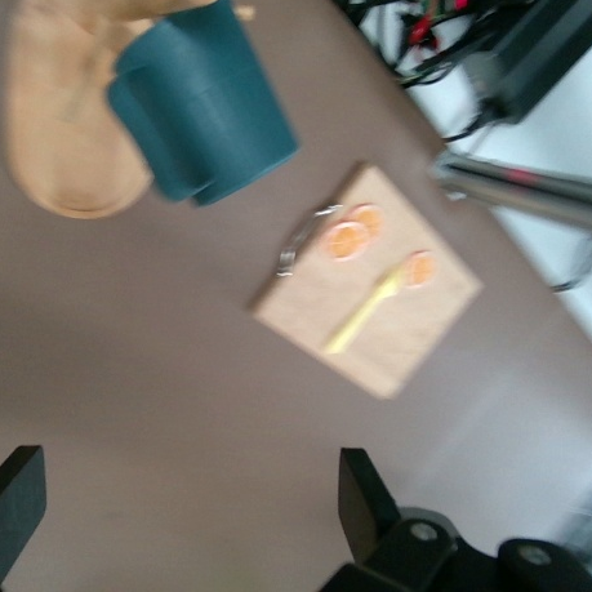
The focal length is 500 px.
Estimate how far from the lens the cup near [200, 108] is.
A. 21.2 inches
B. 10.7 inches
B
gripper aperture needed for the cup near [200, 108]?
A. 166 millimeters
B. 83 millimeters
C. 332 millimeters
B
